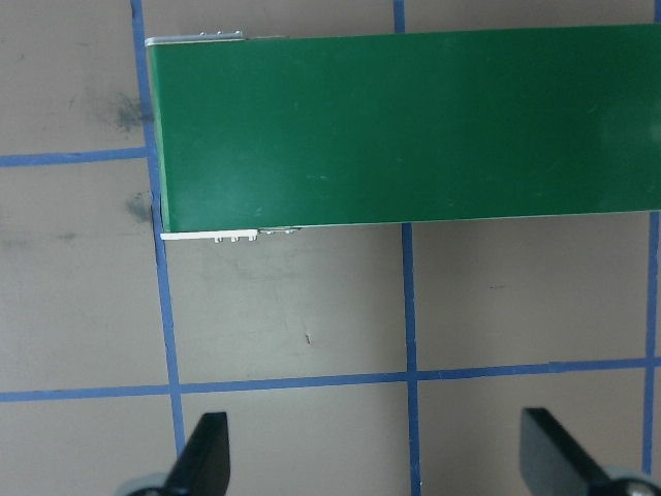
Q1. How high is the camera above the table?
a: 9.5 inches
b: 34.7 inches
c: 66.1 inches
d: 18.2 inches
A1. d

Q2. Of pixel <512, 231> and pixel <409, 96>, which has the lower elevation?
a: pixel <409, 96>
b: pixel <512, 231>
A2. b

